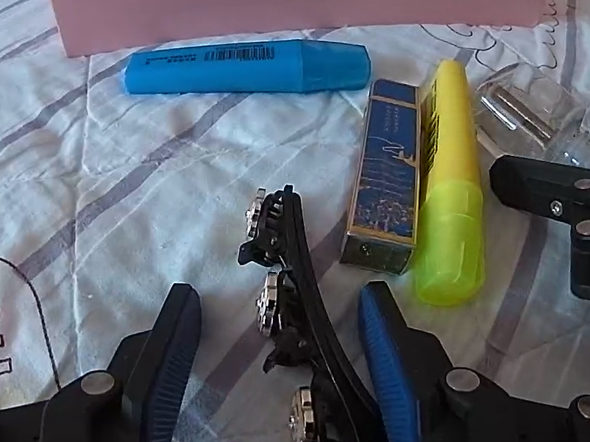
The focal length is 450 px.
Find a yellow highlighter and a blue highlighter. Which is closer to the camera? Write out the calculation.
Yellow highlighter: at (450, 245), depth ≈ 11.6 cm
Blue highlighter: at (262, 65), depth ≈ 17.8 cm
Depths: 11.6 < 17.8
Closer: yellow highlighter
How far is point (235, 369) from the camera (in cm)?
10.6
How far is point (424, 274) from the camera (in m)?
0.118
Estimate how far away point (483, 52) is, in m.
0.215
